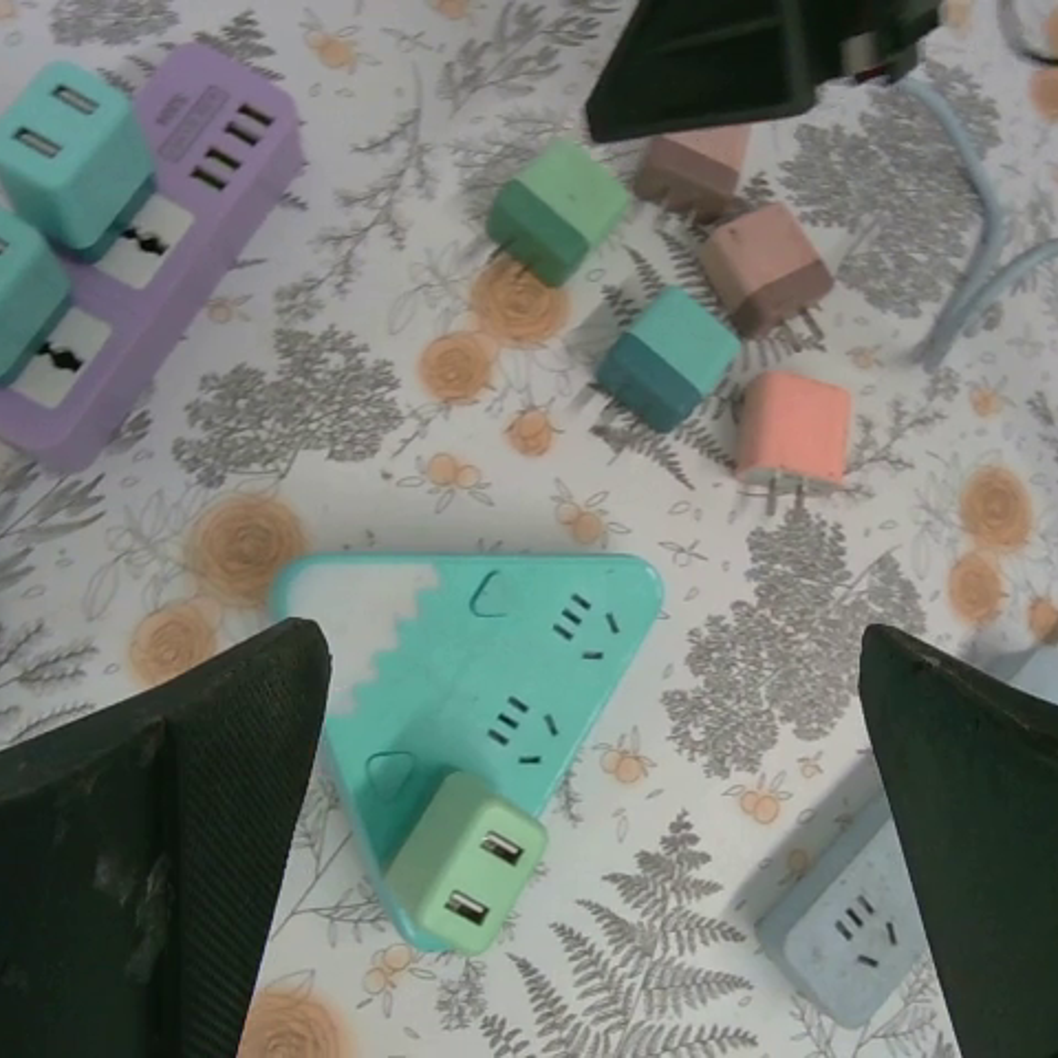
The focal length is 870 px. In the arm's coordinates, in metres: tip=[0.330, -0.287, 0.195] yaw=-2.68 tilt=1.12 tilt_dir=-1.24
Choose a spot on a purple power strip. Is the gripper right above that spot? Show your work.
Purple power strip: pixel (128, 329)
Spot straight below the gripper: (486, 684)
Offset right in the picture: about -0.122 m
Offset up in the picture: about 0.116 m
Picture right, in the arm's axes = (cos(yaw), sin(yaw)) = (cos(-2.68), sin(-2.68)) = (-0.895, -0.445)
Picture up, in the arm's axes = (-sin(yaw), cos(yaw)) = (0.445, -0.895)
Move = offset right * picture right + offset up * picture up = -0.122 * (-0.895, -0.445) + 0.116 * (0.445, -0.895) = (0.161, -0.050) m
Target = tip + move = (0.330, -0.287) + (0.161, -0.050) = (0.491, -0.337) m
Distance to move = sqrt(0.161^2 + (-0.050)^2) = 0.169 m
Lined up (within 0.02 m)? 0.169 >= 0.02, so no
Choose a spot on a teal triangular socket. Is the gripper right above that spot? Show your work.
Teal triangular socket: pixel (481, 662)
Spot straight below the gripper: (486, 684)
Offset right in the picture: about -0.002 m
Offset up in the picture: about 0.008 m
Picture right, in the arm's axes = (cos(yaw), sin(yaw)) = (cos(-2.68), sin(-2.68)) = (-0.895, -0.445)
Picture up, in the arm's axes = (-sin(yaw), cos(yaw)) = (0.445, -0.895)
Move = offset right * picture right + offset up * picture up = -0.002 * (-0.895, -0.445) + 0.008 * (0.445, -0.895) = (0.005, -0.006) m
Target = tip + move = (0.330, -0.287) + (0.005, -0.006) = (0.335, -0.293) m
Distance to move = sqrt(0.005^2 + (-0.006)^2) = 0.008 m
Lined up (within 0.02 m)? 0.008 < 0.02, so yes
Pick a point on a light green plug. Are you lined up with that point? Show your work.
Light green plug: pixel (463, 865)
Spot straight below the gripper: (486, 684)
Offset right in the picture: about -0.010 m
Offset up in the picture: about -0.051 m
Picture right, in the arm's axes = (cos(yaw), sin(yaw)) = (cos(-2.68), sin(-2.68)) = (-0.895, -0.445)
Picture up, in the arm's axes = (-sin(yaw), cos(yaw)) = (0.445, -0.895)
Move = offset right * picture right + offset up * picture up = -0.010 * (-0.895, -0.445) + (-0.051) * (0.445, -0.895) = (-0.014, 0.050) m
Target = tip + move = (0.330, -0.287) + (-0.014, 0.050) = (0.316, -0.237) m
Distance to move = sqrt((-0.014)^2 + 0.050^2) = 0.052 m
Lined up (within 0.02 m)? 0.052 >= 0.02, so no
